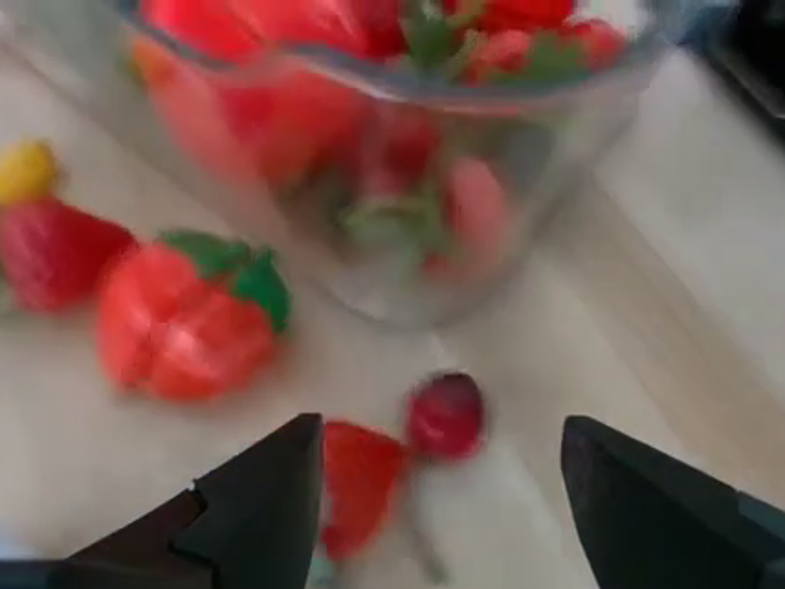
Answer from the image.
### After turning this image a quarter turn counterclockwise, is the red fruit @ (444,421) above or below the strawberry @ (37,244)?
above

### In a NumPy image array indexed as img[row, col] with row 0 at the top, is the row index of the strawberry @ (37,244) smaller than that of the red fruit @ (444,421)?
yes

### Horizontally in the camera view, the space between the red fruit @ (444,421) and the strawberry @ (37,244) lies on which side of the red fruit @ (444,421), left or right?
left

